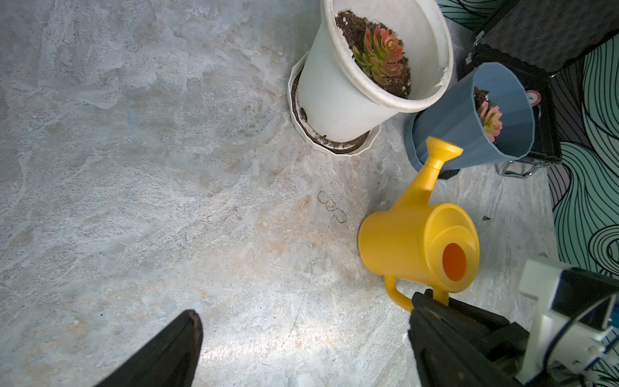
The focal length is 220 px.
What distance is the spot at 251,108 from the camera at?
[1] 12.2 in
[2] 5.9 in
[1]
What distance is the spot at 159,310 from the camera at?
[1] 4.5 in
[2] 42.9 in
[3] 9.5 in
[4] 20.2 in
[3]
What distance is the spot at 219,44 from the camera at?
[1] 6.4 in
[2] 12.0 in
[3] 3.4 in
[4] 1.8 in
[2]
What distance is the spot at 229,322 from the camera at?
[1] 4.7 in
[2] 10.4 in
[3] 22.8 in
[2]
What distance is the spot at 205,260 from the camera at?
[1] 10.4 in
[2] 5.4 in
[1]
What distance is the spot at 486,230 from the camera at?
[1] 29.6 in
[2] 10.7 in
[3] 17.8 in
[3]
